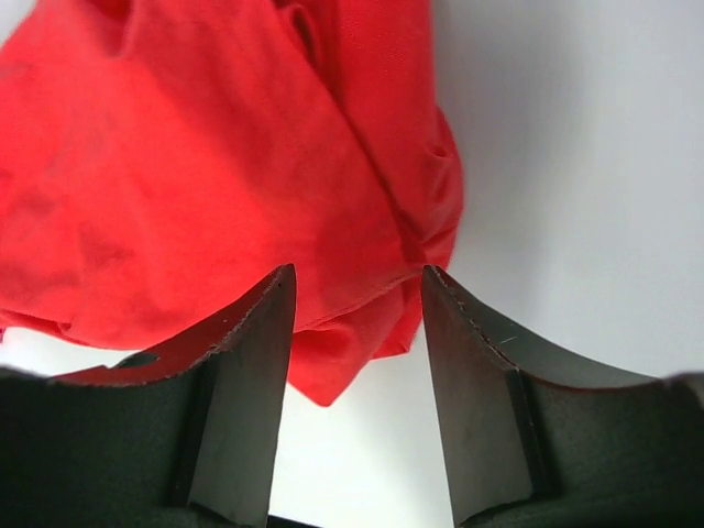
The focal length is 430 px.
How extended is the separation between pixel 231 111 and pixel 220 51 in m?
0.022

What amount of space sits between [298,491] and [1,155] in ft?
0.877

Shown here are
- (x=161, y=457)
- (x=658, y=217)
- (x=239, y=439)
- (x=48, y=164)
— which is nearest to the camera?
(x=161, y=457)

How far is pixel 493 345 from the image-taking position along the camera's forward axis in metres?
0.080

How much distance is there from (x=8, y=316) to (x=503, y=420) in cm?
33.8

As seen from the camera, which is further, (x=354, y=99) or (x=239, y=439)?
(x=354, y=99)

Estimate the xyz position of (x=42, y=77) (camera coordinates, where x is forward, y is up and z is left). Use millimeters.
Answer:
(220, 98, 163)

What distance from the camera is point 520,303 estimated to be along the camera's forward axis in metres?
0.167

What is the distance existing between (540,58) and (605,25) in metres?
0.019

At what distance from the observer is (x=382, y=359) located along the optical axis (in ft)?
0.673

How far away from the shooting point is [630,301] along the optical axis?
151 mm

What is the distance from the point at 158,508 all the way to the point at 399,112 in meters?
0.132

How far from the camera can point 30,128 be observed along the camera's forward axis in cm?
23.7

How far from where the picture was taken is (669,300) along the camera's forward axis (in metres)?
0.145

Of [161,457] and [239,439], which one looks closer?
[161,457]

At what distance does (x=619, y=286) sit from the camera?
151 millimetres

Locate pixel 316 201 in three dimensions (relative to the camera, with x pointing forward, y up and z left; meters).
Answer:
(0.160, 0.024, 0.015)

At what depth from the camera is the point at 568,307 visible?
16.0 centimetres

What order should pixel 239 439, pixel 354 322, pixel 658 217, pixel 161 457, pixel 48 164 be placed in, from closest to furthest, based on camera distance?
pixel 161 457 → pixel 239 439 → pixel 658 217 → pixel 354 322 → pixel 48 164

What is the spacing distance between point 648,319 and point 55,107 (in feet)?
0.950

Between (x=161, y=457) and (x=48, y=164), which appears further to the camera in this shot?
(x=48, y=164)

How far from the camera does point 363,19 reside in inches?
5.71

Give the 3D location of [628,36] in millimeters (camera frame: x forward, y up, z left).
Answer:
(126, 68, -81)
